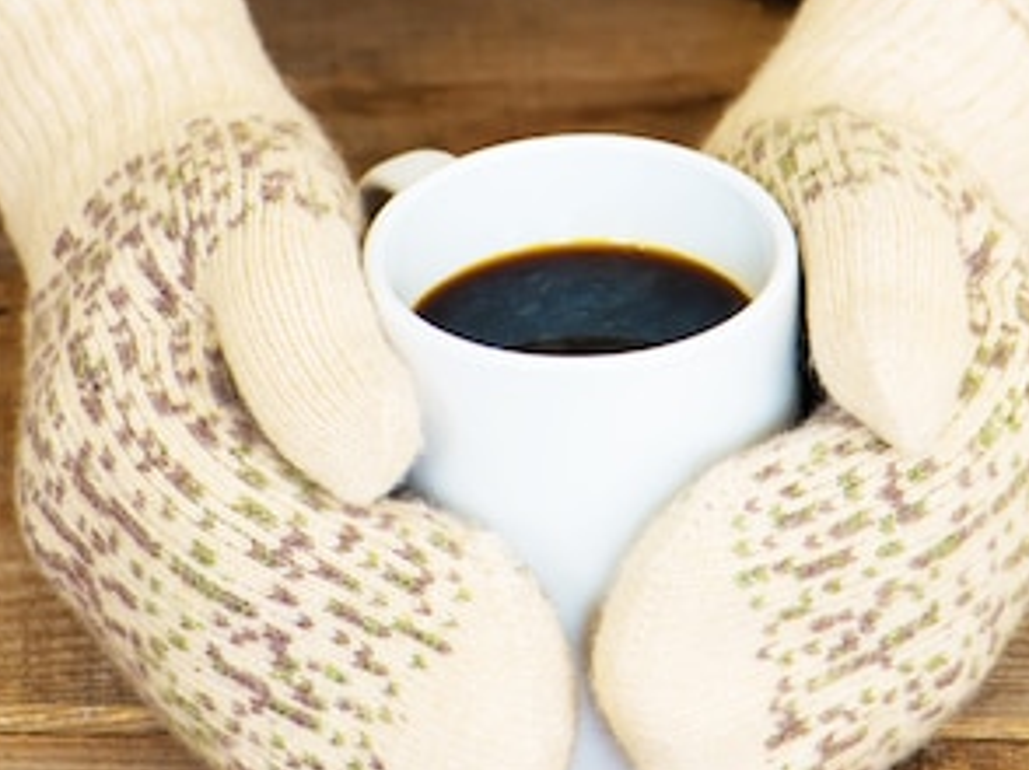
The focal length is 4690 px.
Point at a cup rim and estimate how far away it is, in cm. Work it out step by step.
Pixel: (589, 358)
Edges: (365, 267), (796, 250)
Span in the image = sqrt((796 - 365)^2 + (267 - 250)^2) = 431 px
Actual span ≈ 8.3 cm
Depth = focal length * actual span / span in the image = 4690 * 8.3 / 431 = 90.3 cm
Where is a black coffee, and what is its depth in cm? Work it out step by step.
Pixel: (582, 299)
Edges: (418, 306), (743, 295)
Span in the image = sqrt((743 - 418)^2 + (306 - 295)^2) = 325 px
Actual span ≈ 6.4 cm
Depth = focal length * actual span / span in the image = 4690 * 6.4 / 325 = 92.4 cm
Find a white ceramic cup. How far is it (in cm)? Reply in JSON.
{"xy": [582, 407], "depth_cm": 88.1}
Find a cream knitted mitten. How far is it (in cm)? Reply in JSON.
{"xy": [897, 439], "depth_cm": 89.7}
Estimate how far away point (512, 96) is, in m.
1.152
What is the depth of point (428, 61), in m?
1.168
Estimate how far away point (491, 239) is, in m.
0.934
